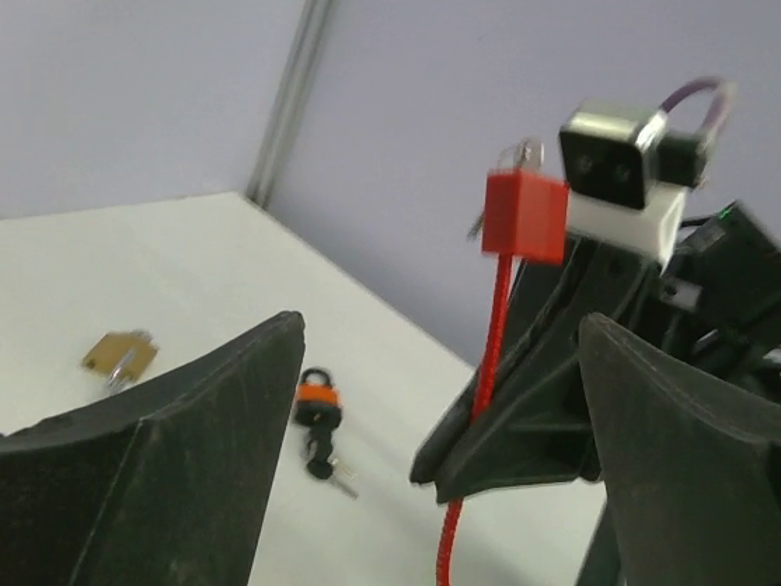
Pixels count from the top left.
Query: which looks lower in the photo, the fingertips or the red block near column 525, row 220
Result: The fingertips
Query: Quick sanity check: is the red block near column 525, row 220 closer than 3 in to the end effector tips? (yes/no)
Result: Yes
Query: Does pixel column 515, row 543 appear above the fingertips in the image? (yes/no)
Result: No
